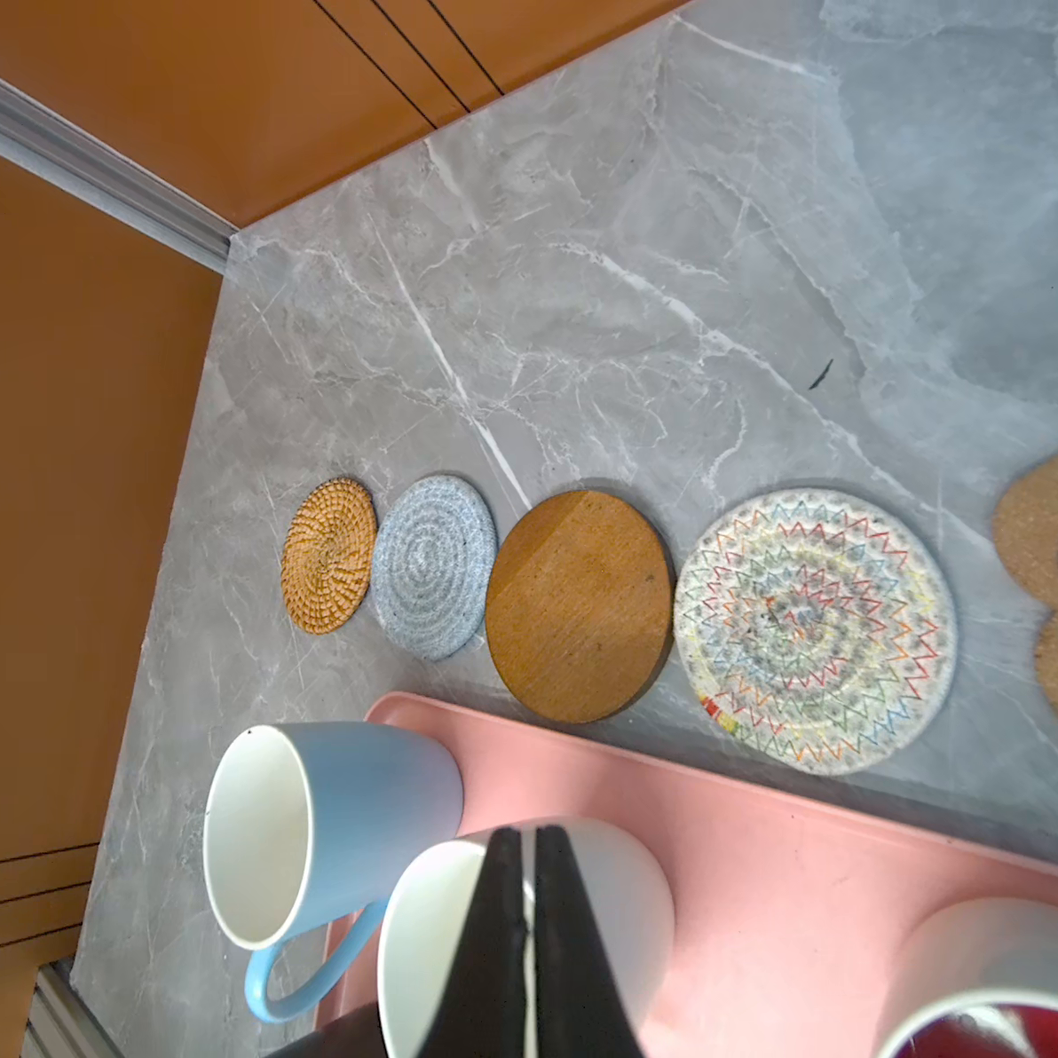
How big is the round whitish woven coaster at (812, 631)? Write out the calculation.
Physical size ≈ 10.2 cm
Edges: (760, 751), (873, 504)
Apparent size = √((873 - 760)² + (751 - 504)²) = 272 px
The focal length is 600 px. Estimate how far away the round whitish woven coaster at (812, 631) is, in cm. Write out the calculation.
Distance = focal length × physical size / apparent size = 600 × 10.2 / 272 = 22.5 cm
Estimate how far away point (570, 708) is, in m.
0.289
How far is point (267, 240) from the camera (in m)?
0.603
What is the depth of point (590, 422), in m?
0.330
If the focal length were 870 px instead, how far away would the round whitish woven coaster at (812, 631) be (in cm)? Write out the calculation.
Distance = focal length × physical size / apparent size = 870 × 10.2 / 272 = 32.6 cm
